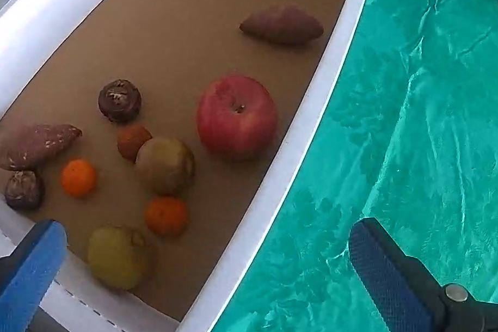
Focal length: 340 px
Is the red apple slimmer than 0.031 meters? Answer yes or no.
No
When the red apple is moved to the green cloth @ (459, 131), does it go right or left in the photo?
Right
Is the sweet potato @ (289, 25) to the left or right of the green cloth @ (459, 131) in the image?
Left
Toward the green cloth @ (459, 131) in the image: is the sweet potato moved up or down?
Down
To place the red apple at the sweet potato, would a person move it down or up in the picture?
Up
